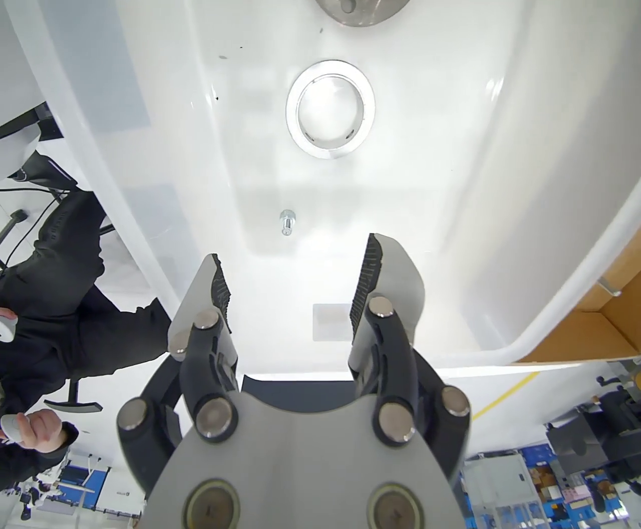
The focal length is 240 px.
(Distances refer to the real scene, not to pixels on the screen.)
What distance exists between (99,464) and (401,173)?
5694mm

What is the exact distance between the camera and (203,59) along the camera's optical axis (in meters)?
0.124

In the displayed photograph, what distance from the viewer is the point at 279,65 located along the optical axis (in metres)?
0.127

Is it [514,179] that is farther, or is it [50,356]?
[50,356]

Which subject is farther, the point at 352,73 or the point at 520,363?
the point at 520,363

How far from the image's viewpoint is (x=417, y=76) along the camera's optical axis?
129mm

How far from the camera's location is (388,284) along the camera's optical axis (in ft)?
0.309

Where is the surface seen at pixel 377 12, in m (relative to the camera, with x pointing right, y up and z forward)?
(0.034, 0.114, 0.106)

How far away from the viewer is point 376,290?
93mm

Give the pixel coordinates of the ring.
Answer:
[327, 149]

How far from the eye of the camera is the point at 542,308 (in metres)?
0.117

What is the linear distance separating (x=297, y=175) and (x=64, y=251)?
71.8 cm

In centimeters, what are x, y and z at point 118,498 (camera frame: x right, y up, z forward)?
(-270.7, -354.3, 310.8)

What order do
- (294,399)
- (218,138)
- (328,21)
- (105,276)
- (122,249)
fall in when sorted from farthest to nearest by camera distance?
(105,276) > (122,249) > (294,399) > (218,138) > (328,21)

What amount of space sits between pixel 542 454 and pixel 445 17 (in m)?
5.795

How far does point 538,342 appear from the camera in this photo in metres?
0.127

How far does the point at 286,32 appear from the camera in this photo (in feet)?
0.385
